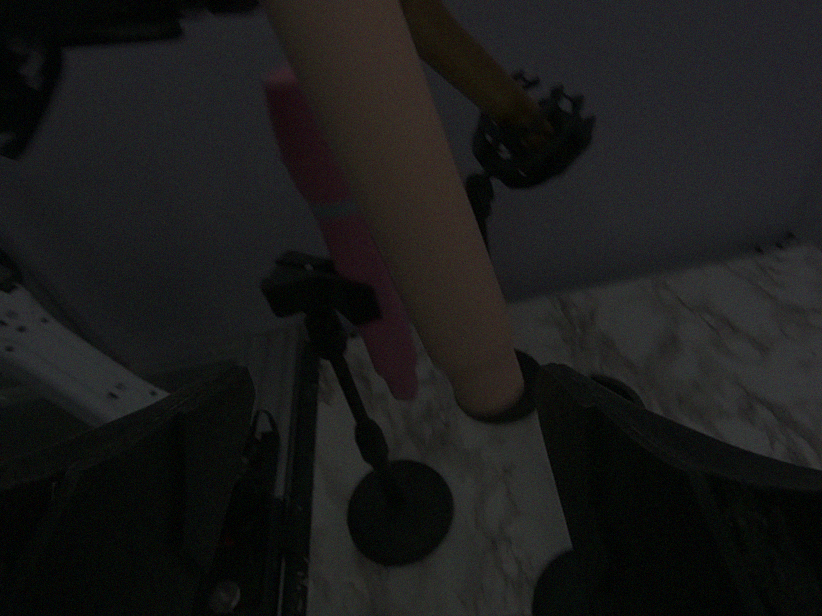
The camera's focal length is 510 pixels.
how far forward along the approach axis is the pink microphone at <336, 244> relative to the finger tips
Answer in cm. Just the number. 12.5
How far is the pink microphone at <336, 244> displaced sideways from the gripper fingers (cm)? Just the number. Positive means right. -3.5
